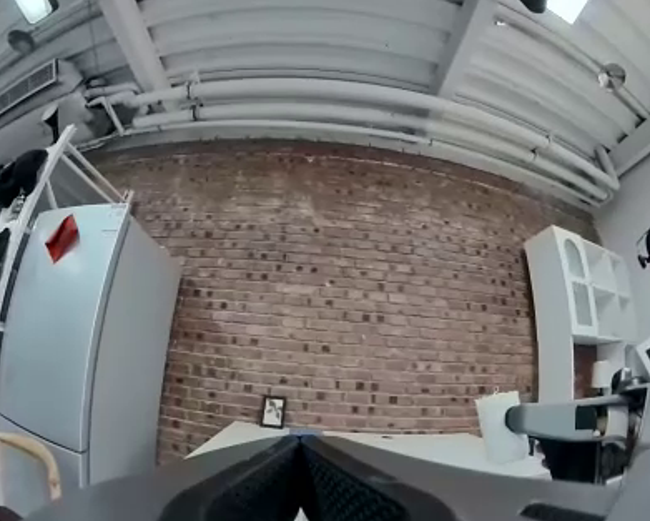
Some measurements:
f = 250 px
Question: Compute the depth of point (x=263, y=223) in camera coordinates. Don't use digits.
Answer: One hundred forty-three centimetres.

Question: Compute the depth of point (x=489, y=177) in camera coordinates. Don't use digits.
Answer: One hundred eighty-one centimetres.

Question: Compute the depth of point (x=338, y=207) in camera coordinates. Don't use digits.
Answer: One hundred fifty-two centimetres.

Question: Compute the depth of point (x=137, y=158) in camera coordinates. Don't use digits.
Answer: One hundred sixty centimetres.

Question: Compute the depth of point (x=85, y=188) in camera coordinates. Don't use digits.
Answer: One hundred seven centimetres.

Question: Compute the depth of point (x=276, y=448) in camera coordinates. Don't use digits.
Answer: Eight centimetres.

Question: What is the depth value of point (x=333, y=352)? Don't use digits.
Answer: One hundred eighteen centimetres.

